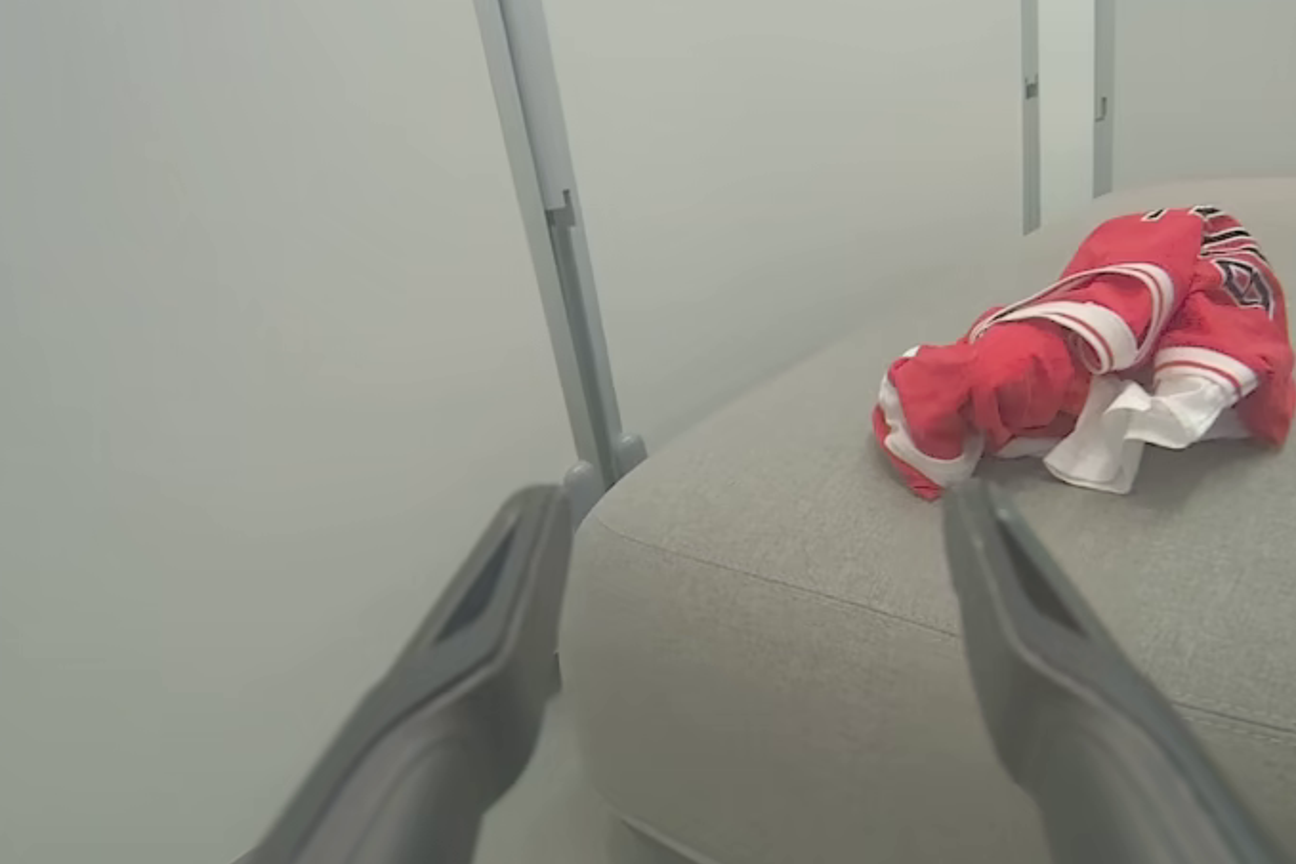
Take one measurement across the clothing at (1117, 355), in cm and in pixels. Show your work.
Physical size ≈ 23.4 cm
Opposite edges: (875, 429), (1284, 305)
Size in pixels = √((1284 - 875)² + (429 - 305)²) = 427 px
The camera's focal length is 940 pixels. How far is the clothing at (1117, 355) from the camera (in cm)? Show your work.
Distance = focal length × physical size / size in pixels = 940 × 23.4 / 427 = 51.5 cm
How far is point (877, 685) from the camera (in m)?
0.445
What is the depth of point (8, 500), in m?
0.542
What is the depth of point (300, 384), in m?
0.679
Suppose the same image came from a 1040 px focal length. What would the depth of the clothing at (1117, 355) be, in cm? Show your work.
Distance = focal length × physical size / size in pixels = 1040 × 23.4 / 427 = 57.0 cm
